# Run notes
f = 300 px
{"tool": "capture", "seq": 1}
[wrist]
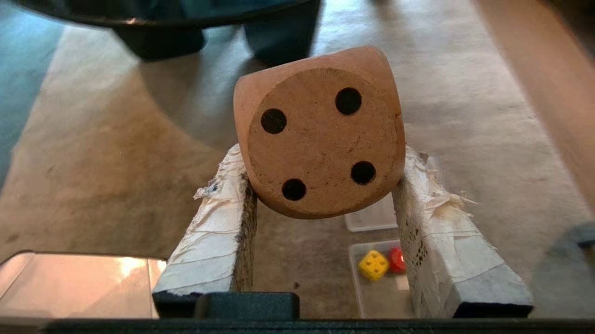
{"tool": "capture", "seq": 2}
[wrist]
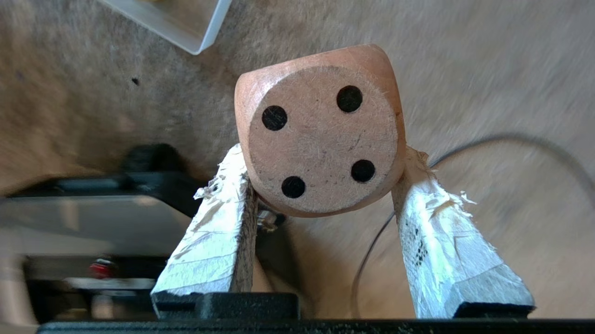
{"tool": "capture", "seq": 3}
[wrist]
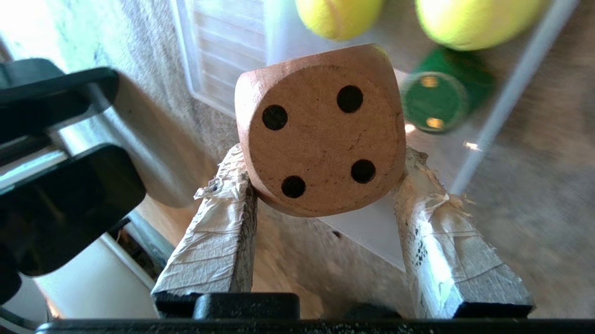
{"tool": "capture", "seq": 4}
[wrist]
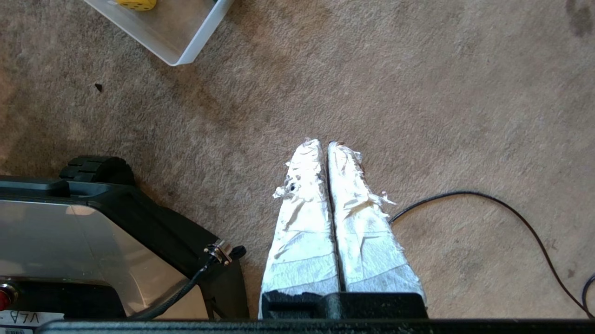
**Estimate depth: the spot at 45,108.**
Roughly 545 mm.

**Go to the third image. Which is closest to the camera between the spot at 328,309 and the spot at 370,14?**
The spot at 370,14.

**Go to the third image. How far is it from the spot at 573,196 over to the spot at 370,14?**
Roughly 214 mm.

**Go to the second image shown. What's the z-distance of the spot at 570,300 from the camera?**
Roughly 750 mm.

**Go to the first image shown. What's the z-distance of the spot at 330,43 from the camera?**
Roughly 1040 mm.

